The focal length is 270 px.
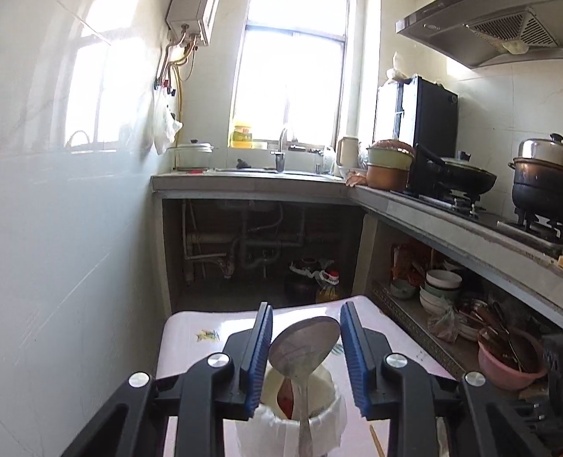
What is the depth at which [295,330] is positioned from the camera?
118 millimetres

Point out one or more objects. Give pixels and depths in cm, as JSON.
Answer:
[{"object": "bowl", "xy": [288, 449], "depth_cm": 20.0}]

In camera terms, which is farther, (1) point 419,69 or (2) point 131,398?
(1) point 419,69

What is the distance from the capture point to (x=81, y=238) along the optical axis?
0.512 metres

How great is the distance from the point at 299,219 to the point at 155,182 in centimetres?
84.7

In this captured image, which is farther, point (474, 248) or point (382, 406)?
point (474, 248)

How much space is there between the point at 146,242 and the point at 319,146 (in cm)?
132.8

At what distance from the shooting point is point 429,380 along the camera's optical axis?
61mm

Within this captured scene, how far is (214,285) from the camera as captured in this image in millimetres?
1729

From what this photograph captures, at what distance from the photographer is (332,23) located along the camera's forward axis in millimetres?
1610

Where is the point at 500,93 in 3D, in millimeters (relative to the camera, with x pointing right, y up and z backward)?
(1017, 683, -816)

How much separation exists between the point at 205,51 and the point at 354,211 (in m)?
1.448

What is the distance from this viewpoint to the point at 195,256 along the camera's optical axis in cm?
169.0

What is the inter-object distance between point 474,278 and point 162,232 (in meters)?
1.505

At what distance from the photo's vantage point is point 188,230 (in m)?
1.655

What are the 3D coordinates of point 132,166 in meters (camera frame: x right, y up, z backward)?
(-0.544, 0.233, -0.839)

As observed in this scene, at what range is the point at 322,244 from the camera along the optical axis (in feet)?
5.590

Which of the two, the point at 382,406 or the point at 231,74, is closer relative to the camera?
the point at 382,406
